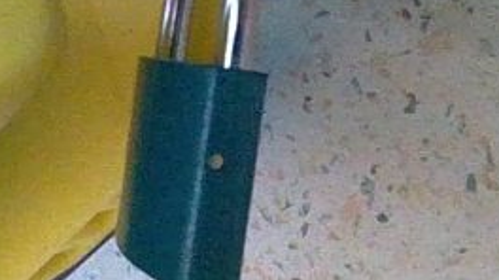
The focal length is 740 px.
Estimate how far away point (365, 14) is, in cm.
13.9
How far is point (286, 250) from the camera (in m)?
0.153
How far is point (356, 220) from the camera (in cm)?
13.9
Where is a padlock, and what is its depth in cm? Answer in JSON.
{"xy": [197, 114], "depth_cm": 8.0}
